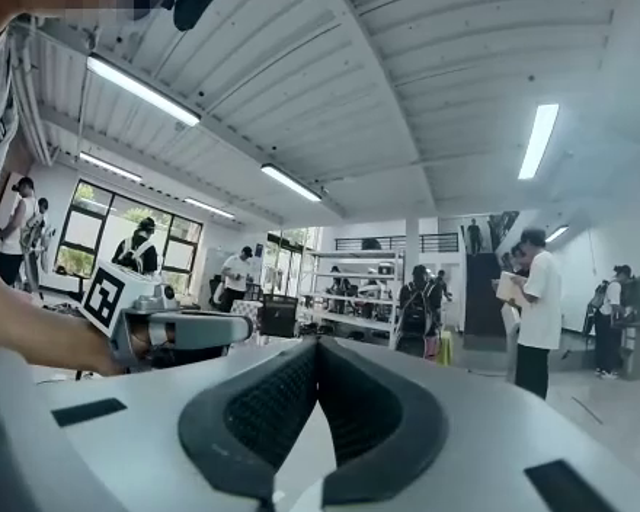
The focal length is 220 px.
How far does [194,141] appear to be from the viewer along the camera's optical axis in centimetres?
261.6

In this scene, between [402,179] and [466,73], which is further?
[402,179]

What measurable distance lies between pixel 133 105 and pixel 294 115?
2102 millimetres

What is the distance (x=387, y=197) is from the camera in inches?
155.19

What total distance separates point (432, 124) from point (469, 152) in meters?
0.745

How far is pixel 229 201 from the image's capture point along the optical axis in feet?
14.484

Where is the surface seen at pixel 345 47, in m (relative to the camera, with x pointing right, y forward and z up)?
(0.210, 1.278, 1.636)

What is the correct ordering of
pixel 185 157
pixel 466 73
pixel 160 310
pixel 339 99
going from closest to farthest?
pixel 160 310 < pixel 466 73 < pixel 339 99 < pixel 185 157

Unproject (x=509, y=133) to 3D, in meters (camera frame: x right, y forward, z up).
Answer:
(2.168, 1.782, 1.317)

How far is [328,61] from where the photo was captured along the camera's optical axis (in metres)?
1.429

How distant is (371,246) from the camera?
13.190 ft

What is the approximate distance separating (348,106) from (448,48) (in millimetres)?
1088

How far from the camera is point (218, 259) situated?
17.900ft

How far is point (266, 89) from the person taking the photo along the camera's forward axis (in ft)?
5.779

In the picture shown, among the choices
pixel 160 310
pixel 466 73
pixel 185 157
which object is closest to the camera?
pixel 160 310

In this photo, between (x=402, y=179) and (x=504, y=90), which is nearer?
(x=504, y=90)

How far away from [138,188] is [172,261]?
2.000m

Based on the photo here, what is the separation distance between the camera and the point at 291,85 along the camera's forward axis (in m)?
1.705

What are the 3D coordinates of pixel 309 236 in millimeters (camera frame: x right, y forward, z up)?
(-270, 5403, 481)

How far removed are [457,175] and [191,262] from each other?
6.299 metres

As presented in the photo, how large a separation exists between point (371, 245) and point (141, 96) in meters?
3.932

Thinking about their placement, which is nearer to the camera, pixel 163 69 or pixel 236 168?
pixel 163 69

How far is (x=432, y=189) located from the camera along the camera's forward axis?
11.170 feet
